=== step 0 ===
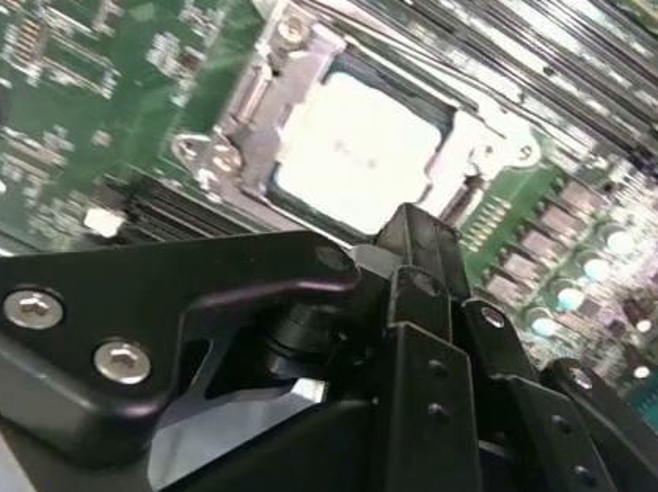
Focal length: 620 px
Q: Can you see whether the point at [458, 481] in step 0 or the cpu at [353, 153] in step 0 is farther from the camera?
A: the cpu at [353, 153] in step 0
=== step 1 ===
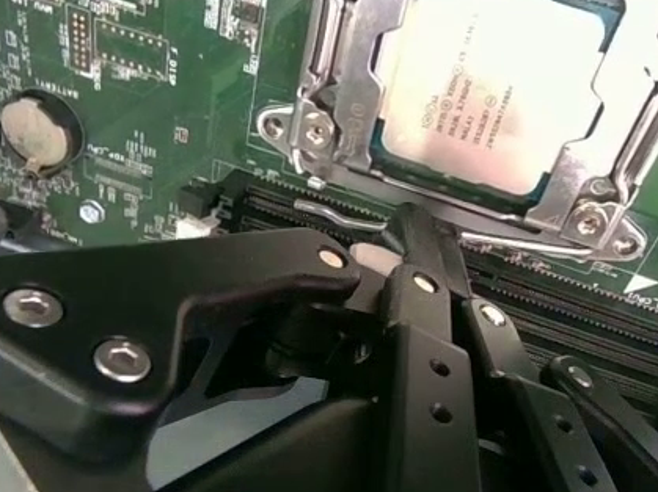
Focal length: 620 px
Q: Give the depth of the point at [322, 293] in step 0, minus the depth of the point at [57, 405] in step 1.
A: 4.0 centimetres
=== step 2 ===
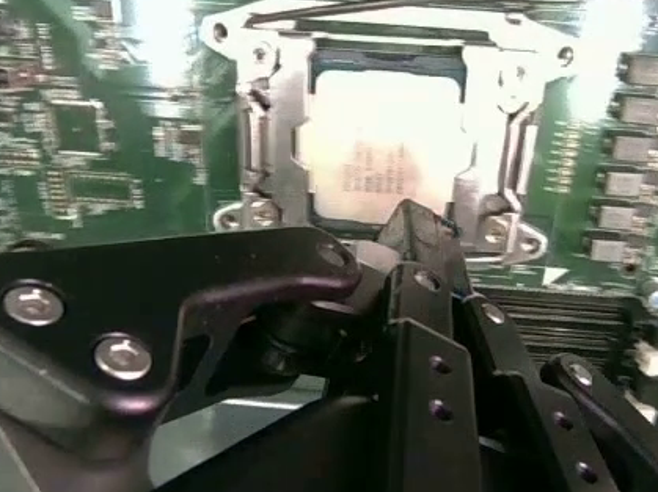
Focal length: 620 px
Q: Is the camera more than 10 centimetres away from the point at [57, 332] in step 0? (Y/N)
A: N
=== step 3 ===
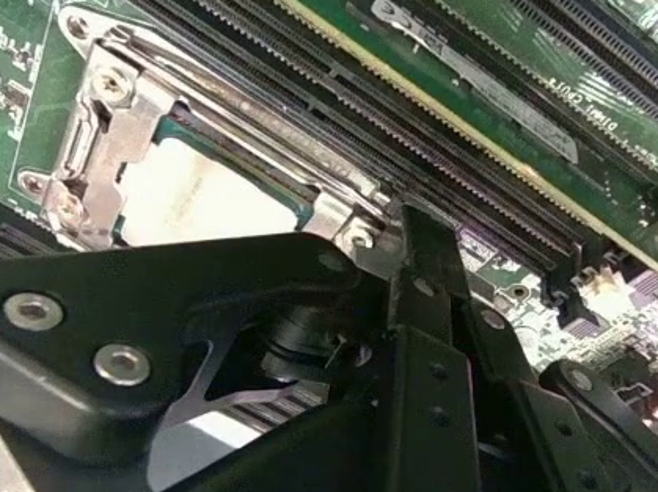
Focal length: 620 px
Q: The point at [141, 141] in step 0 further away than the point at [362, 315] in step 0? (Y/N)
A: Y
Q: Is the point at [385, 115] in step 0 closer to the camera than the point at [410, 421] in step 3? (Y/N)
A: N
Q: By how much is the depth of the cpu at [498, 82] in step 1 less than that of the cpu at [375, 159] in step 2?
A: 4.3 centimetres
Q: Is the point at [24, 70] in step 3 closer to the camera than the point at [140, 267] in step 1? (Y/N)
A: N
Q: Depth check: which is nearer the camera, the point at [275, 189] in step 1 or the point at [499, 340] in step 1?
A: the point at [499, 340] in step 1
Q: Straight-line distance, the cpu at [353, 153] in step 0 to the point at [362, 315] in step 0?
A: 9.7 centimetres
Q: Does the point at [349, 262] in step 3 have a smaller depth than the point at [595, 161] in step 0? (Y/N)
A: Y
